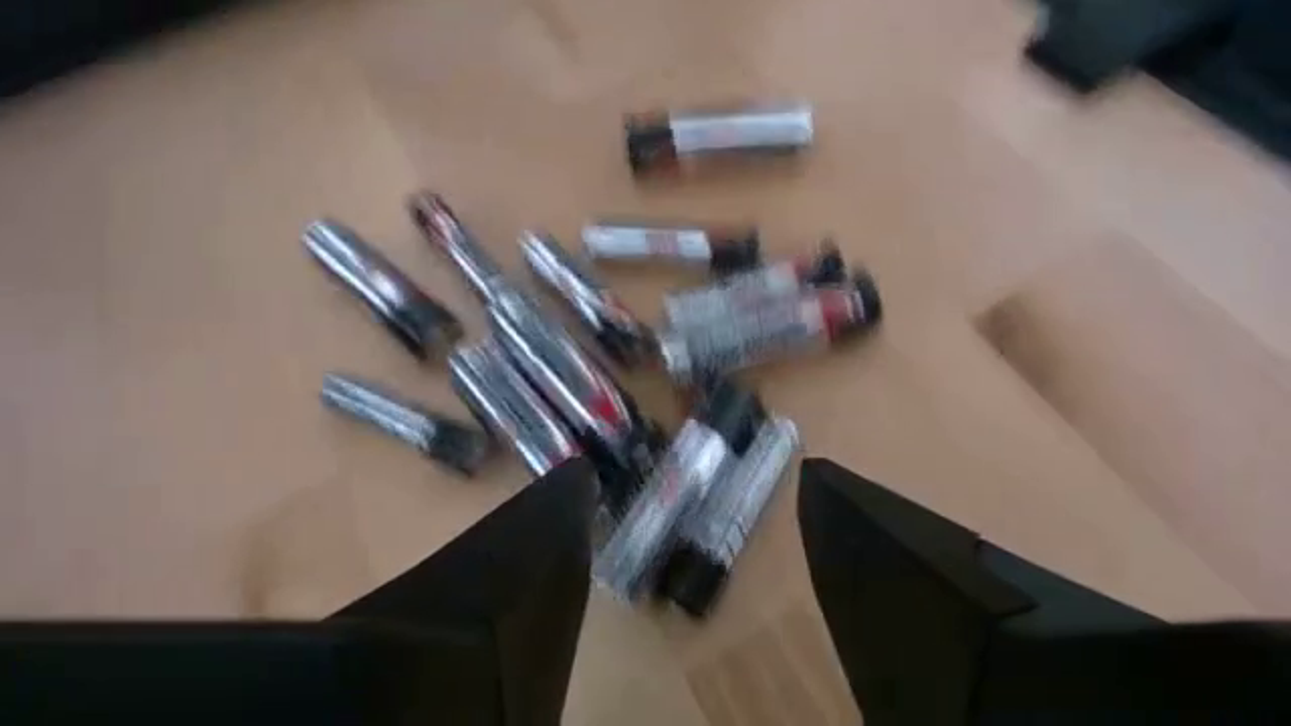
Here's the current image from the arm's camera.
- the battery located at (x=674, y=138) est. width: 13 mm
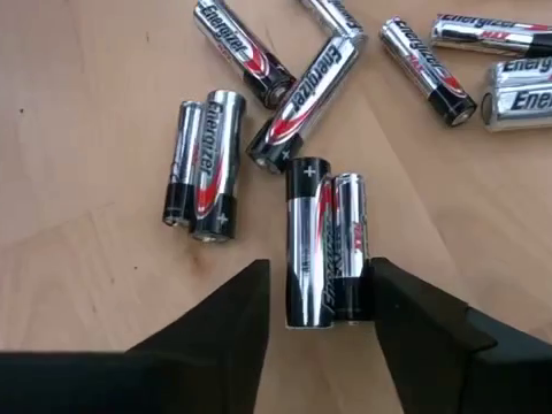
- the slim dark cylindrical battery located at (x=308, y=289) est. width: 13 mm
